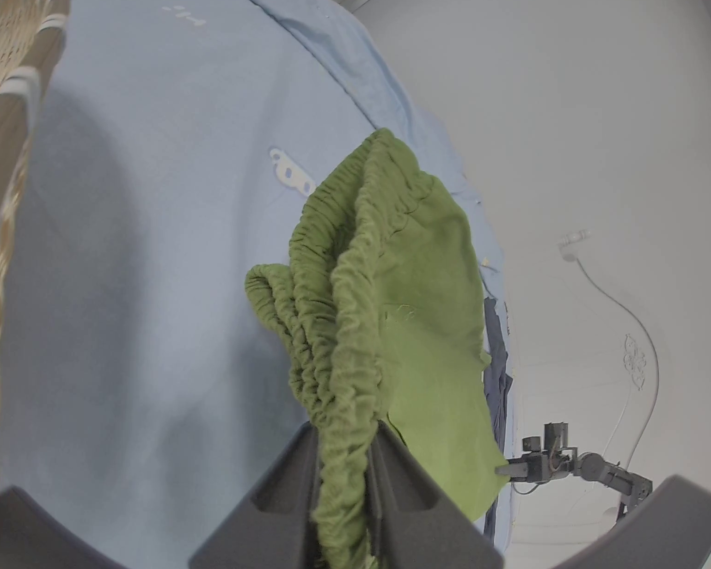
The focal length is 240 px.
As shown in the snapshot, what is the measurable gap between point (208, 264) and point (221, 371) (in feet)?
0.18

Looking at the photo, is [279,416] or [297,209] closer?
[279,416]

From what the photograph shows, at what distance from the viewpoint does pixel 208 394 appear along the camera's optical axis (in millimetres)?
94

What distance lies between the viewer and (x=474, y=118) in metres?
1.15

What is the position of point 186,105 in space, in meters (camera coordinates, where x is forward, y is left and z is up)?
(0.118, 0.113, 0.124)

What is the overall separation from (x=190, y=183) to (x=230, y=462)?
5.93 inches

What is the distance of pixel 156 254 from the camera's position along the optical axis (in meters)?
0.09

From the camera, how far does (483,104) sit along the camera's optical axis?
3.524ft

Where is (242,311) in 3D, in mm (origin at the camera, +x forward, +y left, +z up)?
(121, 61, -14)

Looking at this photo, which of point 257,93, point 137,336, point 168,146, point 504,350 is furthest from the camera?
point 504,350

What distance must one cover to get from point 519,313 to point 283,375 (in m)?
1.26

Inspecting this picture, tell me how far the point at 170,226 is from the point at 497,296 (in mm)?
915

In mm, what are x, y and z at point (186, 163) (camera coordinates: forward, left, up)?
(113, 98, 73)

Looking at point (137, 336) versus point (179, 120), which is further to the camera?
point (179, 120)

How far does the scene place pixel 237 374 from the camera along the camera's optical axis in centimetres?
10.9

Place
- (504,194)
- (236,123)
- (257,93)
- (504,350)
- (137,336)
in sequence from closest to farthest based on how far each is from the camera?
(137,336)
(236,123)
(257,93)
(504,350)
(504,194)

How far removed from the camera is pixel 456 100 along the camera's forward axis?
1.10 m

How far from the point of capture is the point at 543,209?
1.26 m

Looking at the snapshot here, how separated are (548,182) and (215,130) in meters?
1.98

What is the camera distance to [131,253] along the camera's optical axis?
83 millimetres

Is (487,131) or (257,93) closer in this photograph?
(257,93)

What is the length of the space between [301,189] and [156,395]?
17.2 cm

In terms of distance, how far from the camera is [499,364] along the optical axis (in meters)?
0.59
